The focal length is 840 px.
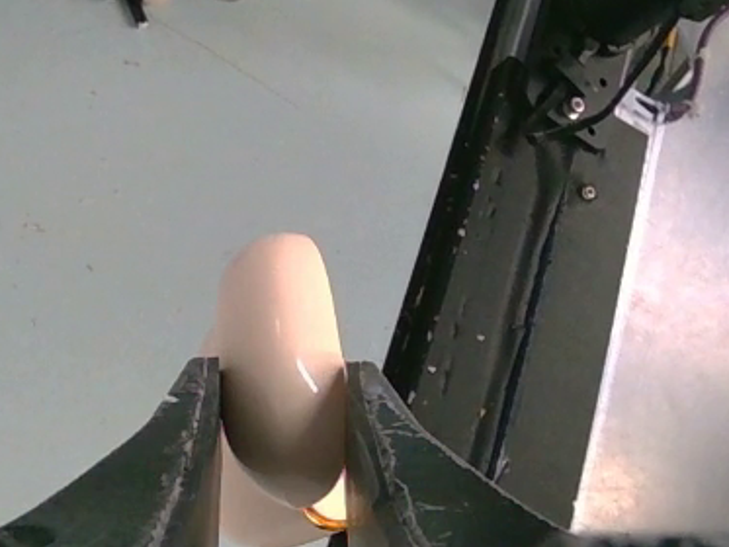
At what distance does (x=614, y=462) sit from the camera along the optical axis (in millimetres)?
509

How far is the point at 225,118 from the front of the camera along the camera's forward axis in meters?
0.435

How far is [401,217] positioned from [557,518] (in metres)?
0.188

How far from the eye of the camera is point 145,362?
38.5 centimetres

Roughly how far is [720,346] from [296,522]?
487mm

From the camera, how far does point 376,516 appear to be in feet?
0.330

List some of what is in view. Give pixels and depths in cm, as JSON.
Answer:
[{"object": "beige case", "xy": [278, 303], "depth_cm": 14.5}]

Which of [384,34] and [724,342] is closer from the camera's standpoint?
[384,34]

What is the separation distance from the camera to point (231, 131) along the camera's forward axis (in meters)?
0.435

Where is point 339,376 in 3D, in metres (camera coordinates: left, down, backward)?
(0.005, 0.017, -0.141)

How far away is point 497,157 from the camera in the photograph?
1.697 feet

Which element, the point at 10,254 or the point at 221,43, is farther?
the point at 221,43

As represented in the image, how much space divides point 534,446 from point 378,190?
0.550 feet

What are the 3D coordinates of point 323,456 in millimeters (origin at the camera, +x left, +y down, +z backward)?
(7, 29, -135)

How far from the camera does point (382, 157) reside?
480 mm

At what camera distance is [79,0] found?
1.340 ft

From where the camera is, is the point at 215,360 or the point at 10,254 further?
the point at 10,254
